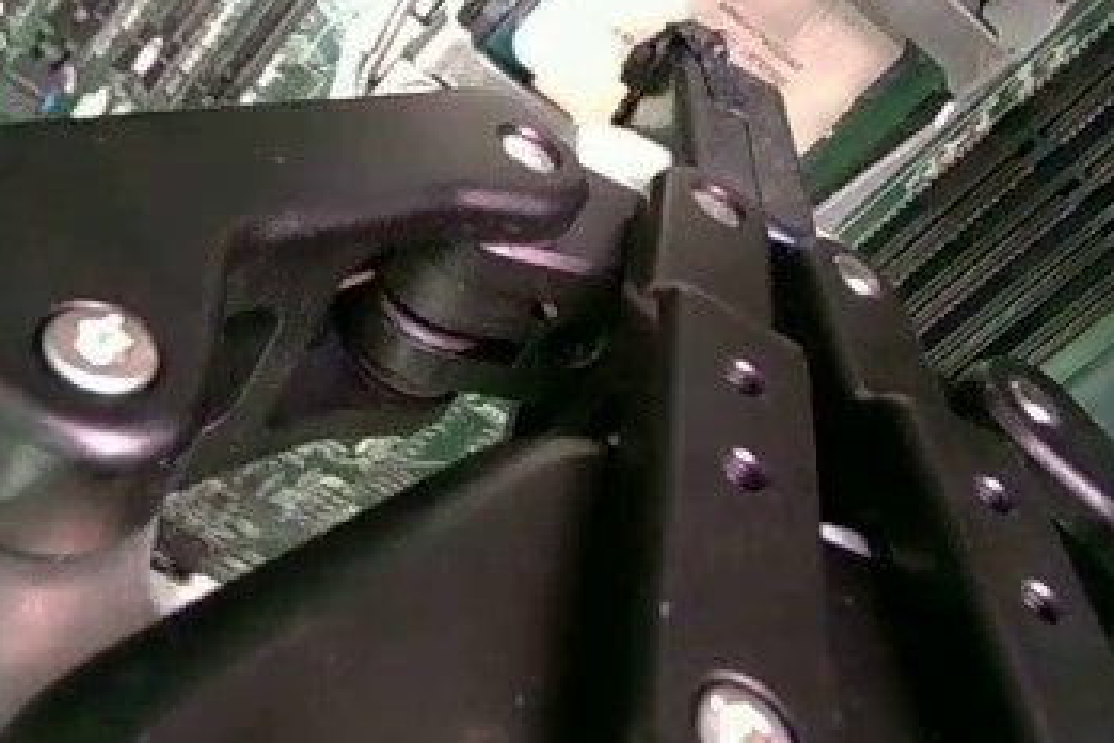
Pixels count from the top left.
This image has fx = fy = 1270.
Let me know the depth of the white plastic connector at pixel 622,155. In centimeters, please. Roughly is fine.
About 14cm
